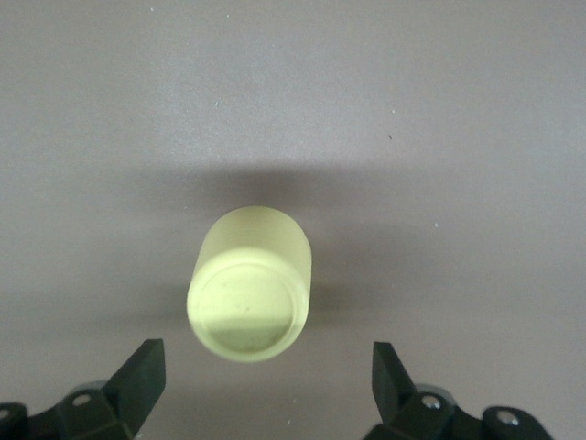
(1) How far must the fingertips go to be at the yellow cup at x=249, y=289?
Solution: It's 3.1 cm.
